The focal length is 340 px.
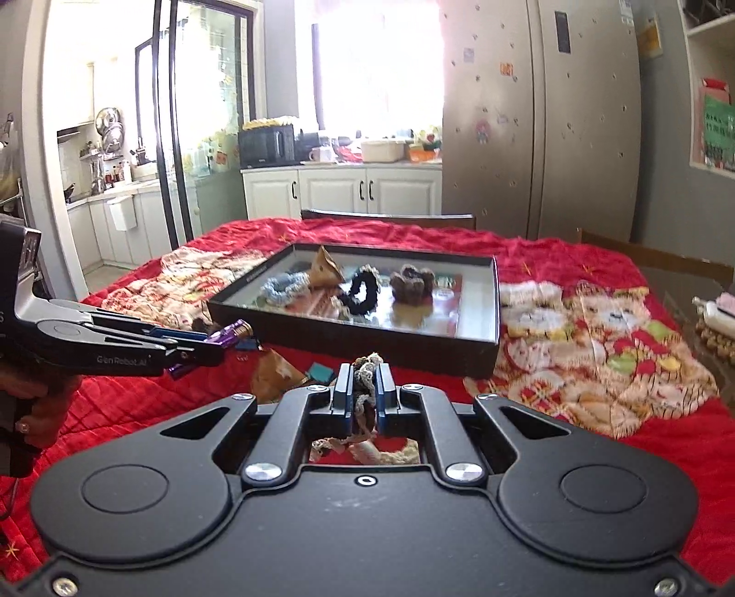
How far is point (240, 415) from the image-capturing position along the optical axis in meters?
0.075

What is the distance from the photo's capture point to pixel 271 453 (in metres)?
0.060

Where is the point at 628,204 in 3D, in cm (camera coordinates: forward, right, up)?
(114.4, 115.9, 37.1)

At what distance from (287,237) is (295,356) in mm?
391

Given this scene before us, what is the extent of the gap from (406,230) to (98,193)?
3.845 metres

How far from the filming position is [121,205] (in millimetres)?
2331

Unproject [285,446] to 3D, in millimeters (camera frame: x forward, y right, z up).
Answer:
(63, -16, -32)

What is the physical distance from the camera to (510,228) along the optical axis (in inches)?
54.88

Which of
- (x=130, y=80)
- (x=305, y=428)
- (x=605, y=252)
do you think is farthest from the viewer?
(x=130, y=80)

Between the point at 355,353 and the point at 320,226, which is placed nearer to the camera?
the point at 355,353

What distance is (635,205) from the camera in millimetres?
1136

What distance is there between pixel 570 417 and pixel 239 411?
267mm

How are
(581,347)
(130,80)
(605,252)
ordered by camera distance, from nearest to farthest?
(581,347), (605,252), (130,80)

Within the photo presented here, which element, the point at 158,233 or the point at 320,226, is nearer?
the point at 320,226

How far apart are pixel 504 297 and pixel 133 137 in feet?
13.509

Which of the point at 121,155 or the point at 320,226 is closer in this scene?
the point at 320,226

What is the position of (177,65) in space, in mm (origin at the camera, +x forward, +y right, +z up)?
(1469, -1108, 1316)

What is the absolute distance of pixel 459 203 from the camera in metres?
1.438

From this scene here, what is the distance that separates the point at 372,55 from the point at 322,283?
222.3 cm

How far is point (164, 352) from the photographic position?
190 millimetres

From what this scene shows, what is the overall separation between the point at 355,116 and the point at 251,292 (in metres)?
2.153

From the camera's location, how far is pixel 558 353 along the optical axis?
1.025 ft

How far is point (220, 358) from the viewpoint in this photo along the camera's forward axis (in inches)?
9.65
